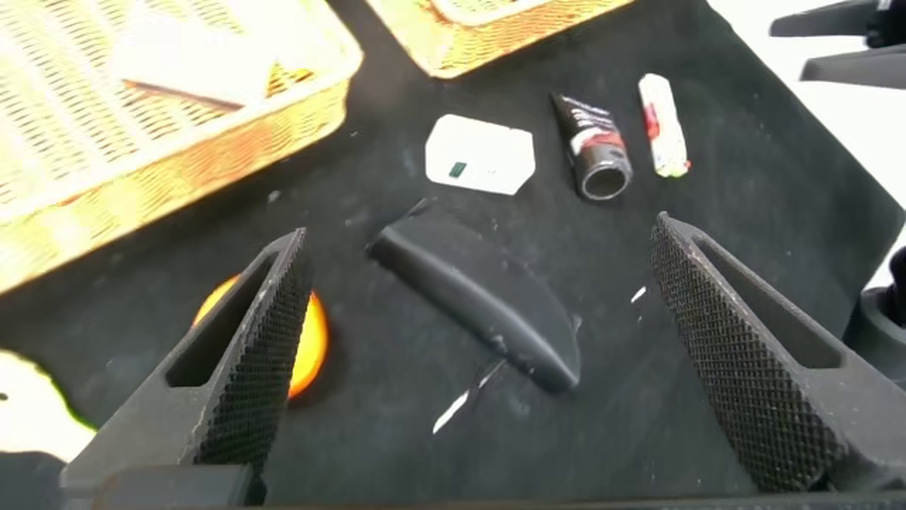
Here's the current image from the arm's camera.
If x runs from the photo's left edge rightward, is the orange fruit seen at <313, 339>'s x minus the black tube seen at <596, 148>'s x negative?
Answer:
yes
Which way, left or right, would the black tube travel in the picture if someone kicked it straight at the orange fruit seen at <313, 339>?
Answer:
left
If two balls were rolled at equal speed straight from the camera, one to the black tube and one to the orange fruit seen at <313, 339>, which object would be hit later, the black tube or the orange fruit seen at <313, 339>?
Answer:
the black tube
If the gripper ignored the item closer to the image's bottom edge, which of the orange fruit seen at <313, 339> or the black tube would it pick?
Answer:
the black tube
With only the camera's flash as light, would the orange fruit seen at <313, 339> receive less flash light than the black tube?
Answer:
no
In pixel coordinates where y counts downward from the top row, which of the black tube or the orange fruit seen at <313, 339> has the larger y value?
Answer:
the orange fruit
